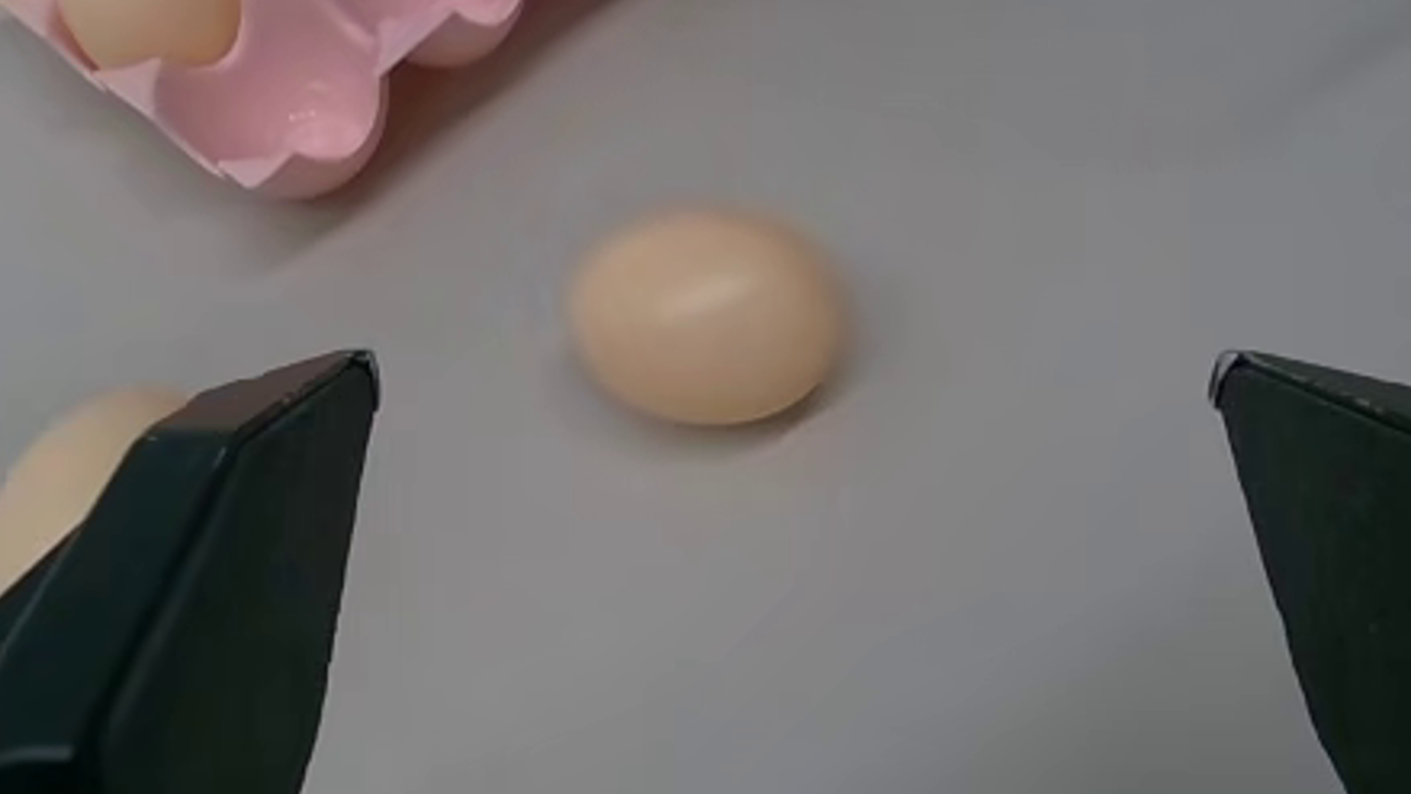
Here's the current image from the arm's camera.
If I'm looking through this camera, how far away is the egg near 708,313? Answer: 21.5 centimetres
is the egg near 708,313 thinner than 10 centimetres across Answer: yes
